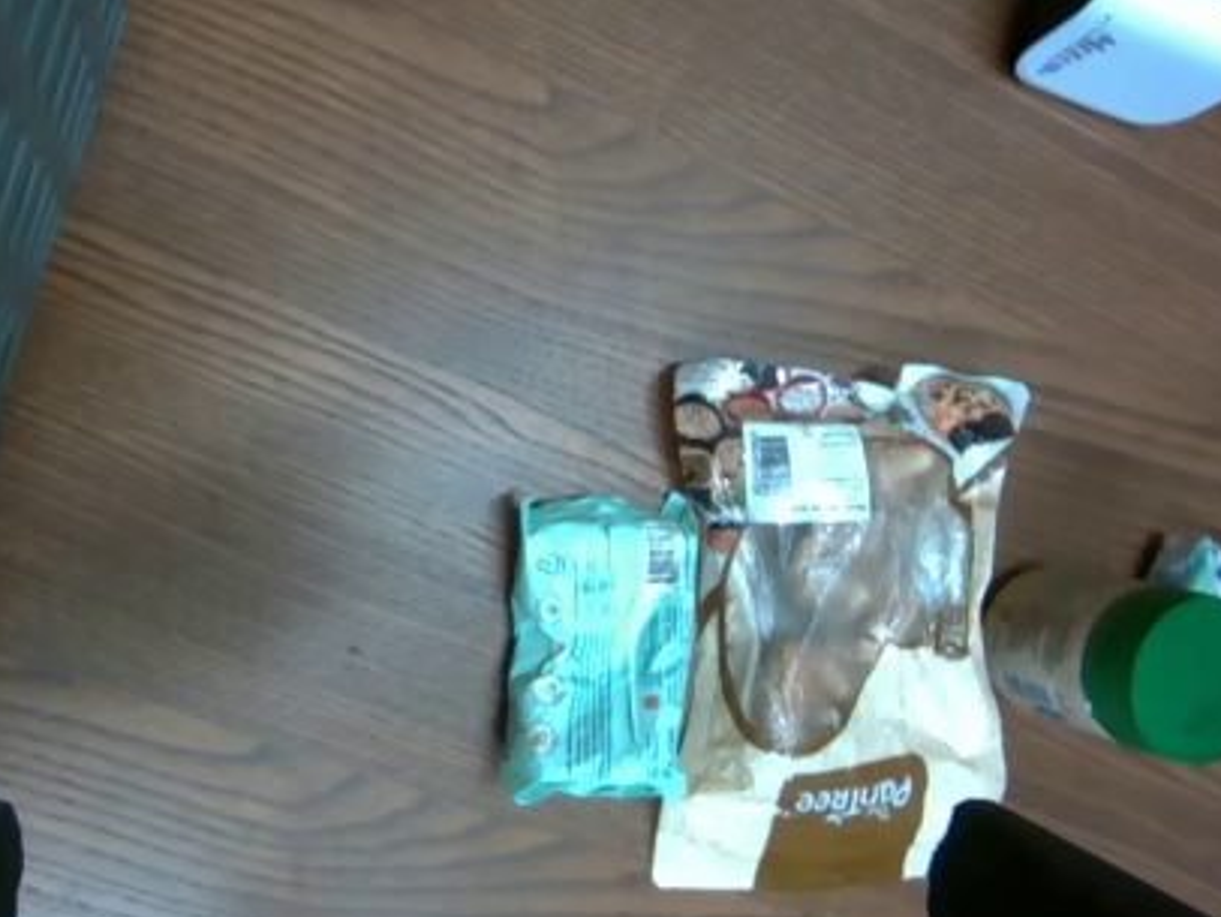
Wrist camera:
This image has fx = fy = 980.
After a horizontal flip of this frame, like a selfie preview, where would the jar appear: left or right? left
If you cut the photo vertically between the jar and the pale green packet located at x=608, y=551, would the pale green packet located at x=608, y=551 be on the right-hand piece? no
